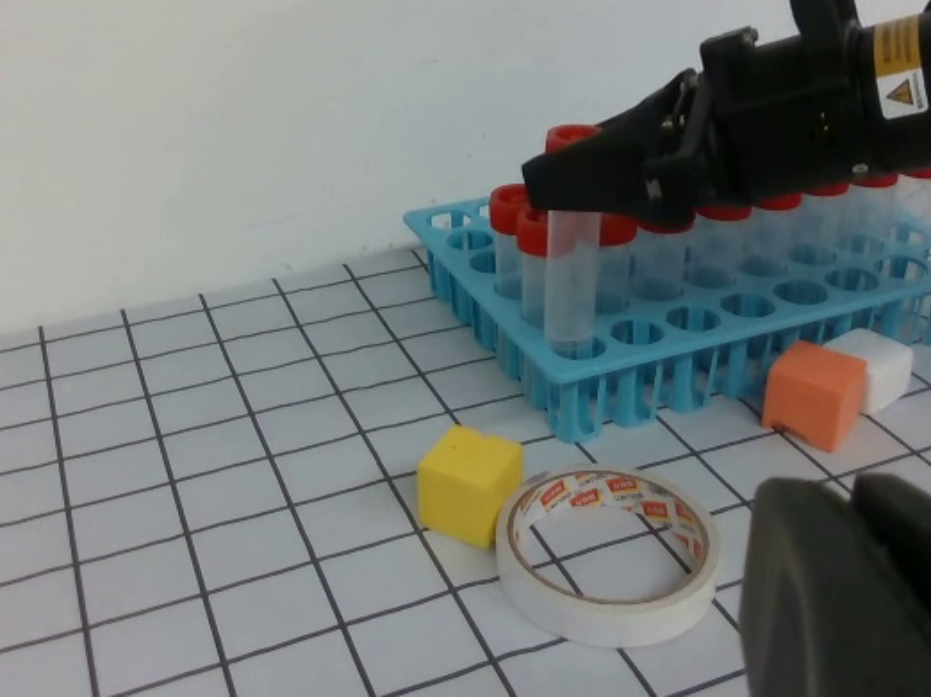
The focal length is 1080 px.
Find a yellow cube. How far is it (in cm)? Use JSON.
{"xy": [473, 469], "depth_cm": 46.4}
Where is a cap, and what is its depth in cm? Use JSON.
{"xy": [509, 198], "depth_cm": 56.0}
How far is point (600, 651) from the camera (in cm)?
41.6
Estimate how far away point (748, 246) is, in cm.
57.5
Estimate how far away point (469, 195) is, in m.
0.740
